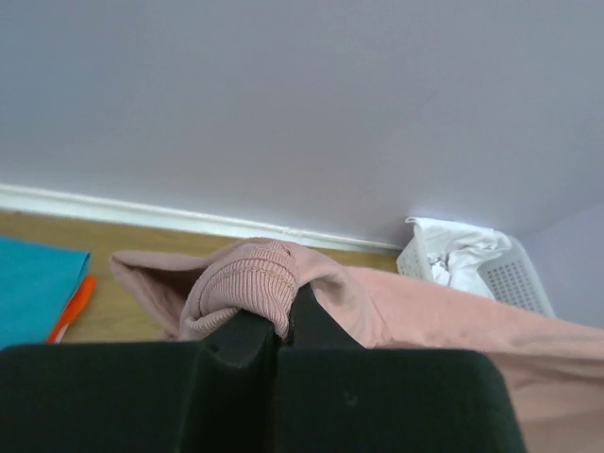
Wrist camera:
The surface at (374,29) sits 340 mm from the camera.
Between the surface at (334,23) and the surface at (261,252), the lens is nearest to the surface at (261,252).
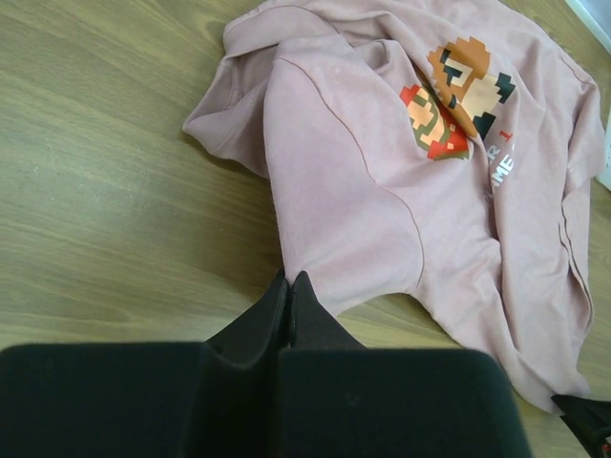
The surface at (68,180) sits 227 mm from the camera.
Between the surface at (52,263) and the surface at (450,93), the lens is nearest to the surface at (52,263).
